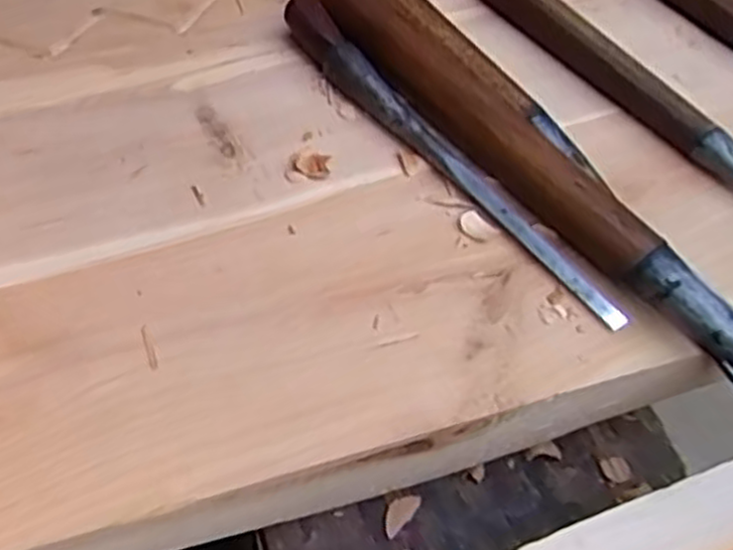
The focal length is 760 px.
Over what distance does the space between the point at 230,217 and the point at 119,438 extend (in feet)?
0.239

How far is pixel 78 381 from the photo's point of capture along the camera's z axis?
6.99 inches

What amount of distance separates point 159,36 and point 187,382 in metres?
0.134

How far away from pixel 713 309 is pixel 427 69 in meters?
0.109

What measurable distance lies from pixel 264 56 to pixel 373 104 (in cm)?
4.4

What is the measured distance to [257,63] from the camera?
0.254 m

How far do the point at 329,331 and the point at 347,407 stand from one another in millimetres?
23

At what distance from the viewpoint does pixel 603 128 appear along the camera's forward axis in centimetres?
27.8

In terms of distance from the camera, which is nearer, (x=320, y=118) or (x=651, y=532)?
(x=651, y=532)

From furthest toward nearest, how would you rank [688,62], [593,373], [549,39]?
[688,62] → [549,39] → [593,373]

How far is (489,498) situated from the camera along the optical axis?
0.247 m

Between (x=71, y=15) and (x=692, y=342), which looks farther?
(x=71, y=15)

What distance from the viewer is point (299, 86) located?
9.97 inches

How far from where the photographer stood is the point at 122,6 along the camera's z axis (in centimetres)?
26.1

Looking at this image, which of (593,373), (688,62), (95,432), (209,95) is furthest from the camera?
(688,62)

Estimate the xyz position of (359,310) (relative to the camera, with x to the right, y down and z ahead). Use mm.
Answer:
(-3, 9, 205)

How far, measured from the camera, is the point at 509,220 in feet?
0.743

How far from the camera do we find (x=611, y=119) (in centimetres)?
27.5

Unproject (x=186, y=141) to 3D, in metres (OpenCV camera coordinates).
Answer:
(-0.056, -0.041, 0.228)

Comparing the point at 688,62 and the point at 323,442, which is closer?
the point at 323,442

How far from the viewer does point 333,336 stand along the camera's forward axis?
0.200 m

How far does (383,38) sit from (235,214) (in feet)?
0.272

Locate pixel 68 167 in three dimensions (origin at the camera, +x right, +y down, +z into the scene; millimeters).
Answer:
(-88, -32, 212)
